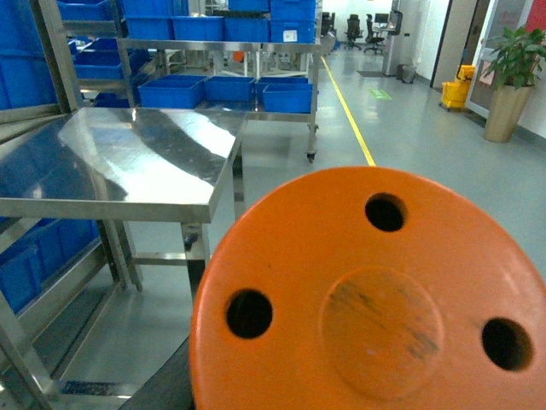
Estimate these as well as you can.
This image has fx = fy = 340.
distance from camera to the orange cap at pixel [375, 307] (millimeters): 68
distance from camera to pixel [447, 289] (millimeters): 69
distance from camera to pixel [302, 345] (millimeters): 67
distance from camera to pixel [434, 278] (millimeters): 70
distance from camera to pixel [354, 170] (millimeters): 83
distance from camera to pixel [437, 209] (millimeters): 77
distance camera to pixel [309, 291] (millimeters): 71
